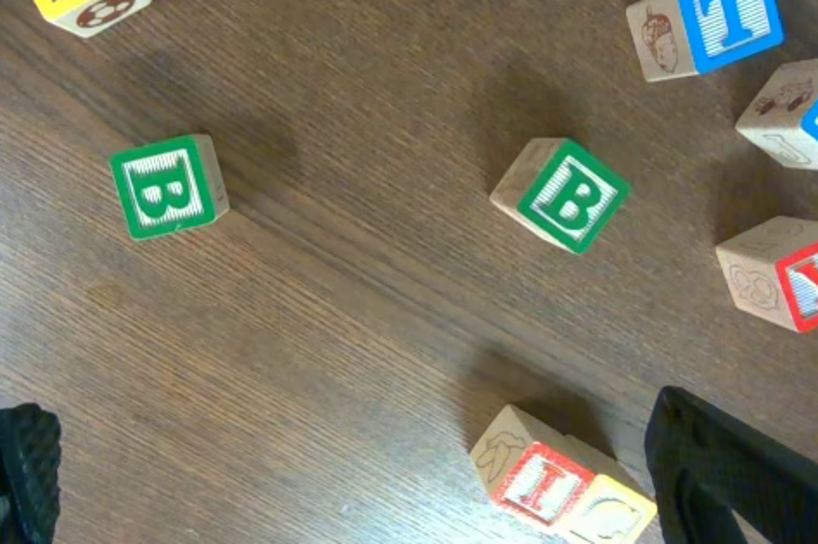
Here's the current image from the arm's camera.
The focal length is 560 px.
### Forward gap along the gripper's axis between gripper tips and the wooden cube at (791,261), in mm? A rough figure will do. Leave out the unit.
104

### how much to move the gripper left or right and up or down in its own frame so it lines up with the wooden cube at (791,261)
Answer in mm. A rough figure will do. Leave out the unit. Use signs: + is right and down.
(164, 24)

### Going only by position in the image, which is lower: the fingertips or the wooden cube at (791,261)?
the fingertips

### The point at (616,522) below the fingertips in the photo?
yes

